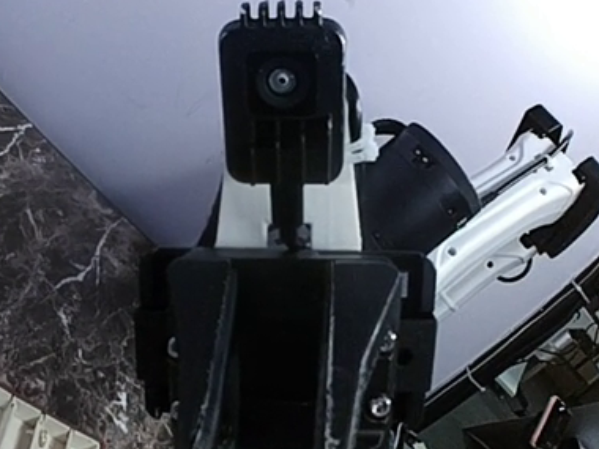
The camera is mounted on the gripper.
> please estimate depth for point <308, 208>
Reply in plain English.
Relative to the camera, point <308, 208> sits at a depth of 7 in.
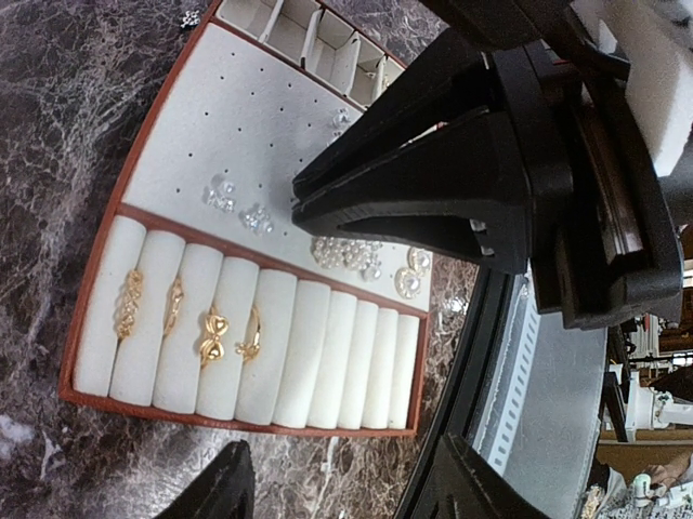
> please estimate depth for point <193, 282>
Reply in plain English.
Relative to the camera, point <193, 282> sits at a depth of 5 in.
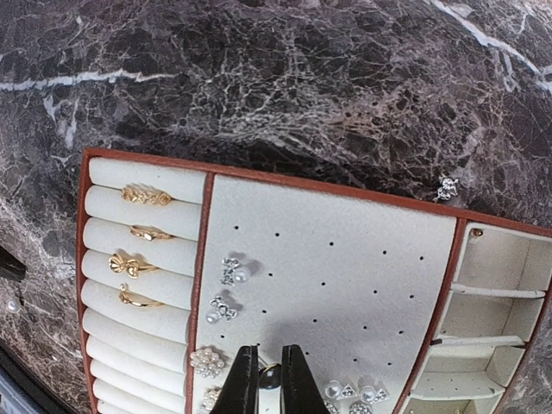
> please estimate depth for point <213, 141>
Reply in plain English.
Relative to the camera, point <213, 141> sits at a depth of 5 in.
